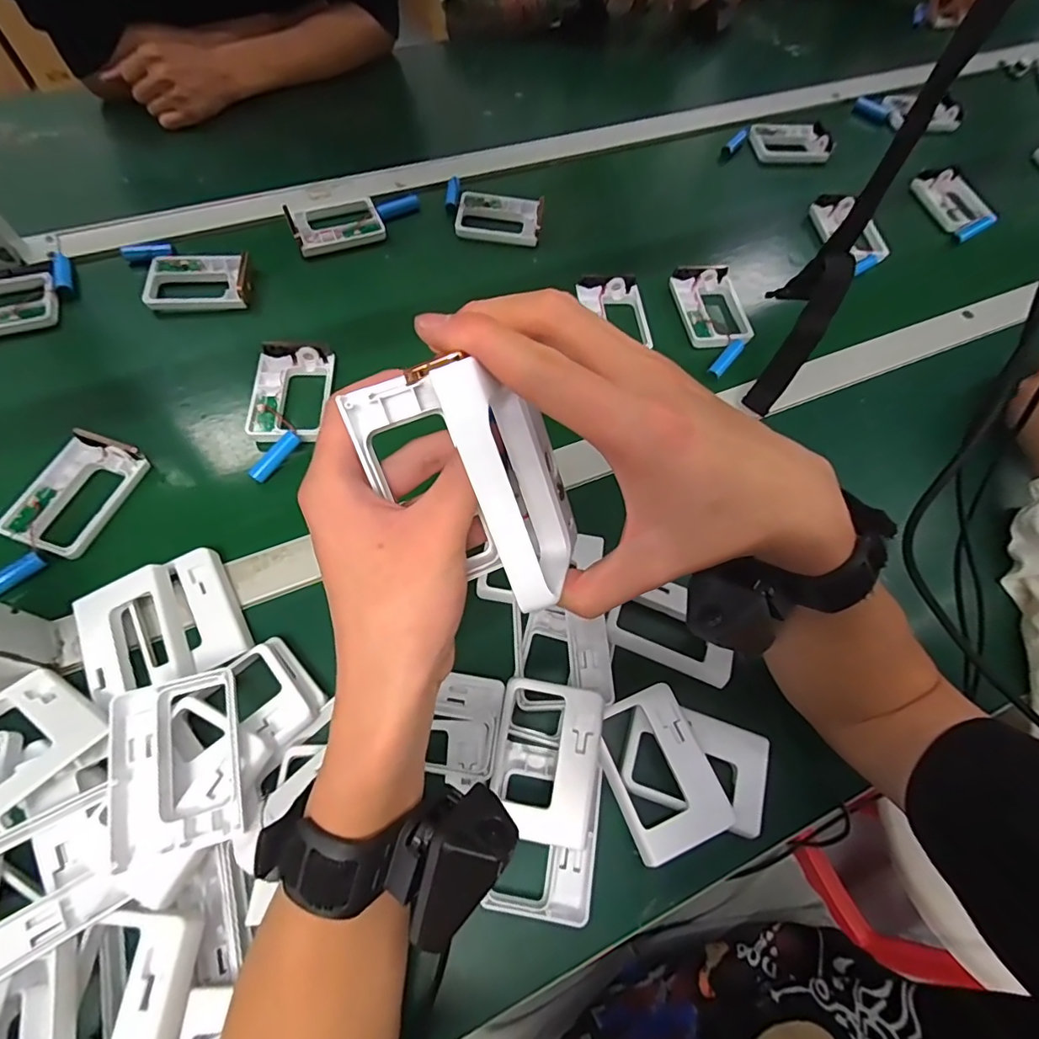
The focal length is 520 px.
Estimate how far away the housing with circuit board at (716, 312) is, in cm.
56.1
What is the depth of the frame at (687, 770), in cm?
34.5
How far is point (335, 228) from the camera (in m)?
0.57
